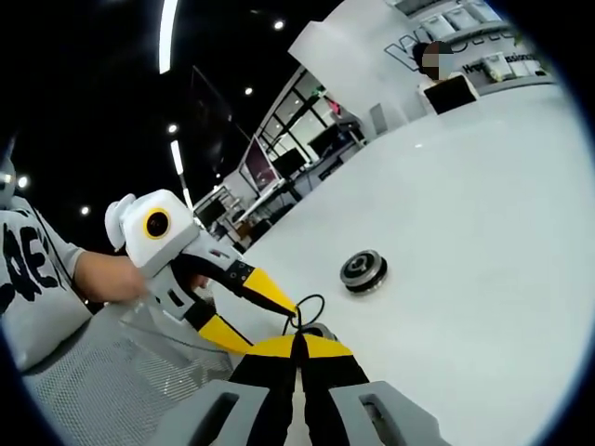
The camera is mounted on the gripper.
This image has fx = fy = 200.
Q1. How far is the point at 286,90 from me, looking through this camera? Tell me briefly.
A1. Roughly 2.750 metres from the viewpoint.

Q2. How far from the camera would you say the point at 399,91 is? Tell me briefly.
A2. Depth: 1.564 metres.

Q3. Estimate the camera's range to the point at 382,282. Tell me briefly.
A3. 0.159 metres or so.

